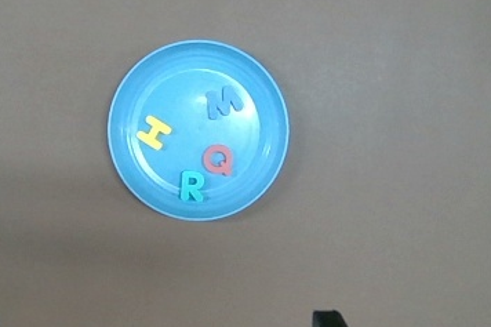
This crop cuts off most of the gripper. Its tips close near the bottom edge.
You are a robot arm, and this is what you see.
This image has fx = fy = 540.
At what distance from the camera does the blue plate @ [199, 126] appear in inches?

23.7 inches

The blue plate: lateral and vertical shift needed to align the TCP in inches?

0.9 inches right; 0.3 inches up

